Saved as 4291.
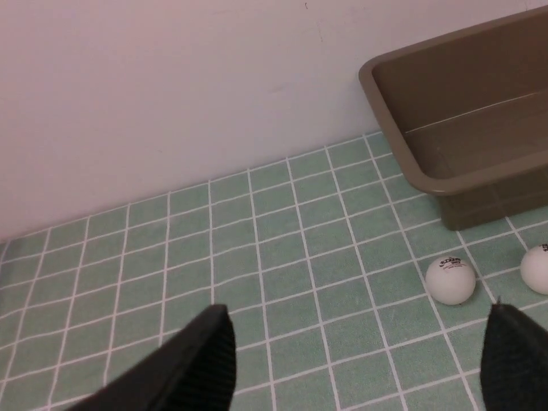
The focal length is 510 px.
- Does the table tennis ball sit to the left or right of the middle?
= right
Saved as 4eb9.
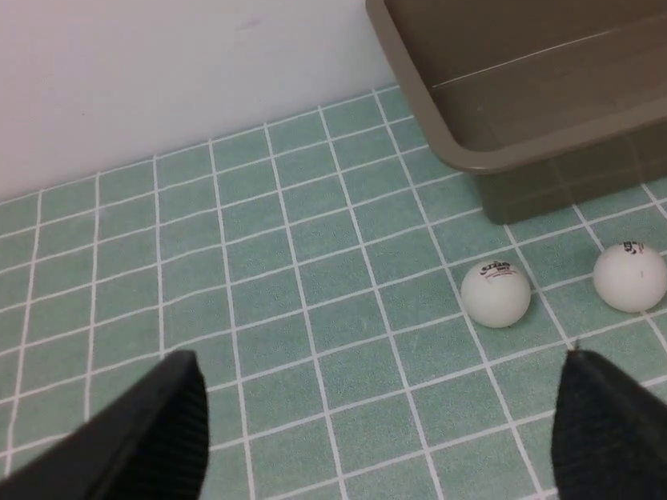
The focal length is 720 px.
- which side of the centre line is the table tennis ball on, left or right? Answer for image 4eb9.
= right
